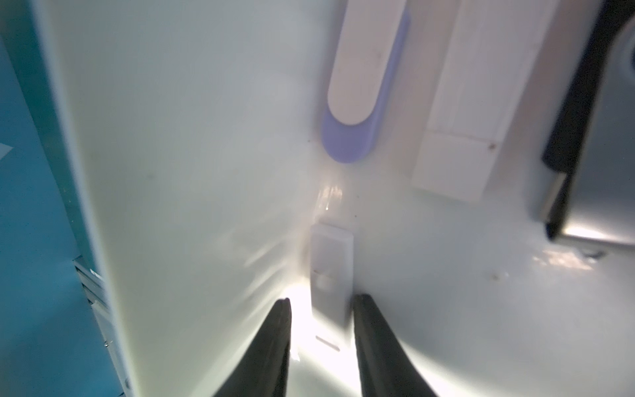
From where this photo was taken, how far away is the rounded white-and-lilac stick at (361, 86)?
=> Close to 70 mm.
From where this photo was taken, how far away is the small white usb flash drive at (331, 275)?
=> Close to 89 mm.
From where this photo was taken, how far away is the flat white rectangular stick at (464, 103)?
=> Close to 60 mm.
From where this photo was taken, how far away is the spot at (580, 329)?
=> Close to 63 mm.
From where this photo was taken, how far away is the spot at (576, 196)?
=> Close to 53 mm.
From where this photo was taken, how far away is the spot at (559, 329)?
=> Close to 65 mm.
